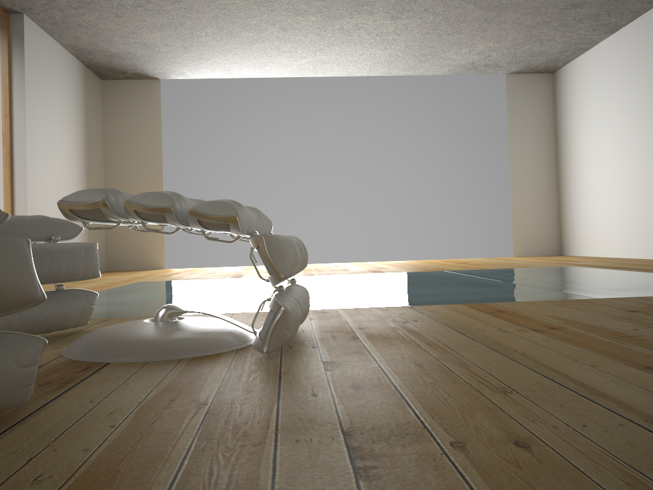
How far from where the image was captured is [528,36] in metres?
6.18

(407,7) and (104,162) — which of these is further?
(104,162)

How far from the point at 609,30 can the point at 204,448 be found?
262 inches

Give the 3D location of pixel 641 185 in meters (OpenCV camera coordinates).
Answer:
(3.22, -0.43, 5.78)

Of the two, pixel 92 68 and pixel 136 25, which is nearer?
pixel 136 25

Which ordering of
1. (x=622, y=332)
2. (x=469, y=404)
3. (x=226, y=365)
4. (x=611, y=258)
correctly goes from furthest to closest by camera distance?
(x=611, y=258)
(x=622, y=332)
(x=226, y=365)
(x=469, y=404)

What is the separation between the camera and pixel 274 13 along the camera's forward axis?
17.5 feet

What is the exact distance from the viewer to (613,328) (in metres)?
1.62

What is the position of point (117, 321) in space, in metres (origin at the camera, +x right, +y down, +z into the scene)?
(-0.79, 0.35, 2.14)

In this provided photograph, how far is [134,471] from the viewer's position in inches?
27.4

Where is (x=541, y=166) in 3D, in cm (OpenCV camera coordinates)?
(287, -83, 756)

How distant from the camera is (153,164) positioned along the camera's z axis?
7265 mm

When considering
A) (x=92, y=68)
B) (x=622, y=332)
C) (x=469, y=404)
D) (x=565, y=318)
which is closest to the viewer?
(x=469, y=404)

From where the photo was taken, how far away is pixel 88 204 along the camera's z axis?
1.37 metres

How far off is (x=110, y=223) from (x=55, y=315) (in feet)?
1.33

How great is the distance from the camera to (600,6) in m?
5.43

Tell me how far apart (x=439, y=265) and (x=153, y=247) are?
3.65 m

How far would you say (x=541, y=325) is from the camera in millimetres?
1730

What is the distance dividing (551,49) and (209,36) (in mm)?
3935

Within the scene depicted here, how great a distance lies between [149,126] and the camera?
7.27 meters

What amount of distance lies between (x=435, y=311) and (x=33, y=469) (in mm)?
1619

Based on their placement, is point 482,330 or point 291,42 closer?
point 482,330

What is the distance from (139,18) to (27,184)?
1.86m
